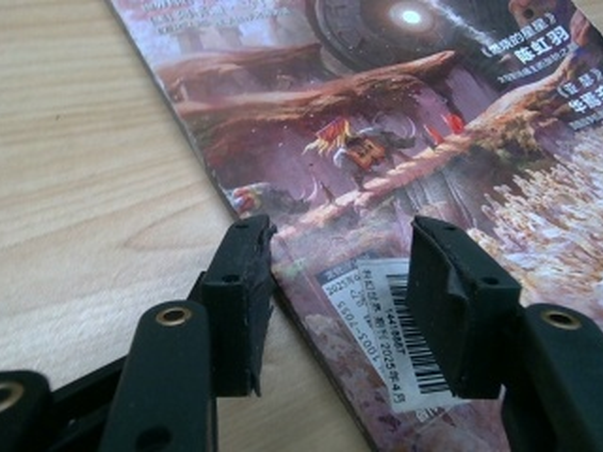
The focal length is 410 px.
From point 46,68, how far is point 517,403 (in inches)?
6.83

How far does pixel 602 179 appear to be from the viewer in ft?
0.498

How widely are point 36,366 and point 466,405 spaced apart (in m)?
0.094

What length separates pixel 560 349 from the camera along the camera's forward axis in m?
0.057

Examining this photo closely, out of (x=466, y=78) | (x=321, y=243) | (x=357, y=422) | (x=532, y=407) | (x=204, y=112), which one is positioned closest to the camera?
(x=532, y=407)

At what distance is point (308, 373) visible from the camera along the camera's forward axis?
0.103 metres

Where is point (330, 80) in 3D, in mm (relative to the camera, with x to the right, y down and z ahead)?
(11, -57, 161)

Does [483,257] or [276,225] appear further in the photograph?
[276,225]

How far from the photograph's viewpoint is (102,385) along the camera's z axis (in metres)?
0.065

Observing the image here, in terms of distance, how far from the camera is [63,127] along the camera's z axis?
133 mm

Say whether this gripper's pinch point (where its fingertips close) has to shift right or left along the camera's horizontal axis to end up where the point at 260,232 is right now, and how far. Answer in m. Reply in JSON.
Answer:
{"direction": "left", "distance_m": 0.019}

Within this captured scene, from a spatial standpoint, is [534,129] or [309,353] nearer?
[309,353]

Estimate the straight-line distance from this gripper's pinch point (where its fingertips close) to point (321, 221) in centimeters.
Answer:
1.5

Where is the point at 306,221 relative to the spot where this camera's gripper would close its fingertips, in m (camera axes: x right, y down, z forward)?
(-0.009, -0.004, 0.012)

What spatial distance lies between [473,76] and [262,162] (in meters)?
0.102

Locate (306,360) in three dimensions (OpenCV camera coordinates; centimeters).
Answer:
(0.1, 3.5, 10.5)

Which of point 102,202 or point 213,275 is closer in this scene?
point 213,275

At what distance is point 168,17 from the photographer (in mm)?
171

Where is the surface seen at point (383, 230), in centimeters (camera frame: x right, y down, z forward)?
(2.3, 0.1, 11.4)

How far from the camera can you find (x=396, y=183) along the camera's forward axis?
0.138 meters

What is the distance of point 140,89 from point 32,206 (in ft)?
0.190

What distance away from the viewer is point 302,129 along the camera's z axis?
14.6 centimetres

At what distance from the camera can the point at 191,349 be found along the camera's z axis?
61mm

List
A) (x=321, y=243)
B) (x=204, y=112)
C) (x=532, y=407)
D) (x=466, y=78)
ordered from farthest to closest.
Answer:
(x=466, y=78)
(x=204, y=112)
(x=321, y=243)
(x=532, y=407)

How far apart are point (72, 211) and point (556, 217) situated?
0.154 meters

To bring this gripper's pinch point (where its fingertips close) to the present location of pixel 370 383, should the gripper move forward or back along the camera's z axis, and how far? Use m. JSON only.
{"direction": "back", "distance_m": 0.028}

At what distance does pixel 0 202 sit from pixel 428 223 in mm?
115
